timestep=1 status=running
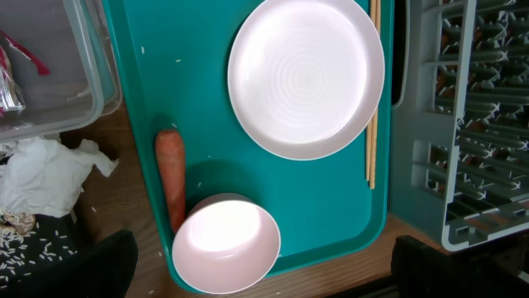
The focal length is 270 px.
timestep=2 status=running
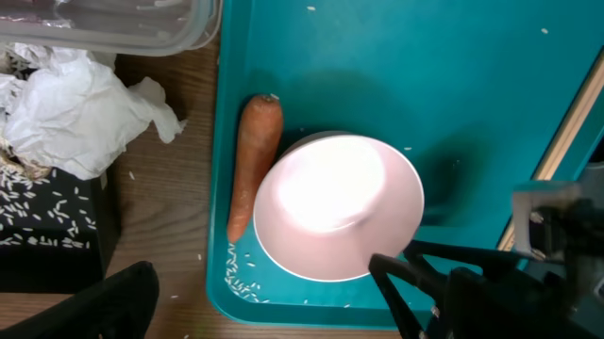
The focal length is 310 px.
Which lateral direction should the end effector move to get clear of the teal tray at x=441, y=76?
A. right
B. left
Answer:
B
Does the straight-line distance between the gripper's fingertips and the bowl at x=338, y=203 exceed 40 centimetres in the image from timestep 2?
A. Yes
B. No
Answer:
B
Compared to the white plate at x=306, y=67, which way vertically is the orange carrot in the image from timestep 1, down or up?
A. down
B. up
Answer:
A
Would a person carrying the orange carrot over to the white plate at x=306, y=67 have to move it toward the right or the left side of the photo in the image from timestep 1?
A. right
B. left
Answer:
A
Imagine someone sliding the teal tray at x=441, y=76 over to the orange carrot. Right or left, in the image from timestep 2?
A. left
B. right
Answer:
A
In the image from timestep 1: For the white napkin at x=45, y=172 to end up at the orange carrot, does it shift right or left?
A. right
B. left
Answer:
A
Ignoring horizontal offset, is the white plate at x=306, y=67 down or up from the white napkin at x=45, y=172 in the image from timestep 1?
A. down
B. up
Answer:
B
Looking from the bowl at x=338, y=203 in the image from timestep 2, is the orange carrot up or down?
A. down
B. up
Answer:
B
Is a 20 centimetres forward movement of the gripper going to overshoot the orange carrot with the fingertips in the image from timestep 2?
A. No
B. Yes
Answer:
B
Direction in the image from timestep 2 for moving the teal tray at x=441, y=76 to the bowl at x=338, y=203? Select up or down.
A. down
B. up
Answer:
A
